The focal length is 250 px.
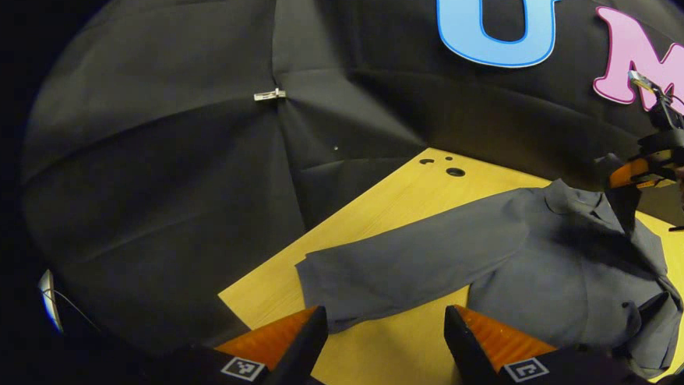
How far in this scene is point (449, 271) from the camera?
1.042 feet

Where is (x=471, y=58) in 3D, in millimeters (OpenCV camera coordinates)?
(293, -375, 462)

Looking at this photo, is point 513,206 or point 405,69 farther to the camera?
point 405,69

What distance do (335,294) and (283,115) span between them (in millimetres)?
609

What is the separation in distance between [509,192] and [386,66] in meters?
0.523

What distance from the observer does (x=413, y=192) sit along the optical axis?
0.553 m

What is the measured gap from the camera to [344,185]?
0.882 metres

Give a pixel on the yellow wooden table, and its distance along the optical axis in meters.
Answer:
(388, 365), 0.209 meters

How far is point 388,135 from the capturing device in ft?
2.594

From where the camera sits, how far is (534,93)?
415 millimetres

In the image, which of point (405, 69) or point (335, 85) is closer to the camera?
point (405, 69)

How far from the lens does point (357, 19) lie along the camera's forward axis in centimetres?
56.7

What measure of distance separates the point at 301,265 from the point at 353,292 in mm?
88

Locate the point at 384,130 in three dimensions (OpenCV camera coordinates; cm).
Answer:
(13.3, -23.1, 78.5)

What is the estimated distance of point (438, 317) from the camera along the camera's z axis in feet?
0.842

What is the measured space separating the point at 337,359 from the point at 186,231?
625 mm

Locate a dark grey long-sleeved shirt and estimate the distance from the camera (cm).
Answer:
(551,272), 26.4 cm

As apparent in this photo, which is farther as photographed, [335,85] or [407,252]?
[335,85]

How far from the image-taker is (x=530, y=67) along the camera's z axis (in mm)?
380
